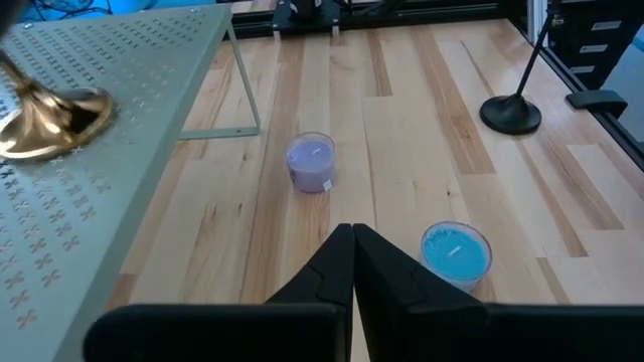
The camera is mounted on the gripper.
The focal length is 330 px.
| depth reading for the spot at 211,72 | 56.2 centimetres |
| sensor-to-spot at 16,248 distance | 14.9 centimetres |
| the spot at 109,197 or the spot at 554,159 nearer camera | the spot at 109,197 |
